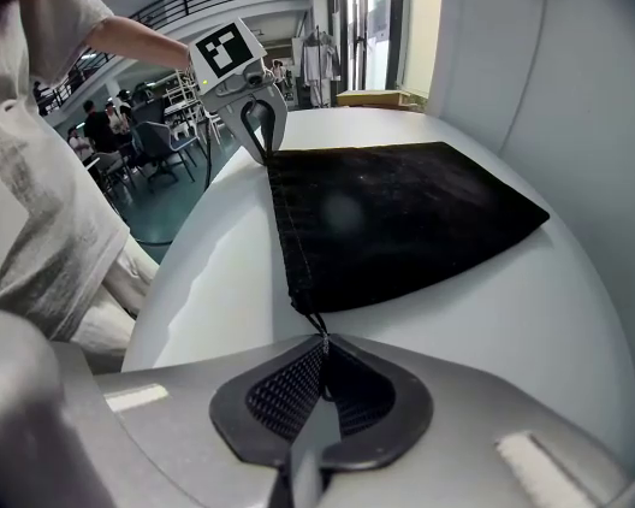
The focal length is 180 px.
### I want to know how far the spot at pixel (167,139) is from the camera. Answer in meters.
Roughly 1.393 meters.

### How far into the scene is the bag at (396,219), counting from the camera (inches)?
Roughly 6.7 inches.

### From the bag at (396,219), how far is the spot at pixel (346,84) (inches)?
132.0 inches

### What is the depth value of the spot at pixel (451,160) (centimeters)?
It's 24.4 centimeters away.

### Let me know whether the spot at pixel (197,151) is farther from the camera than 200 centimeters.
Yes

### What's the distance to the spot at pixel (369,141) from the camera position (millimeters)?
The spot at pixel (369,141) sits about 306 millimeters away.

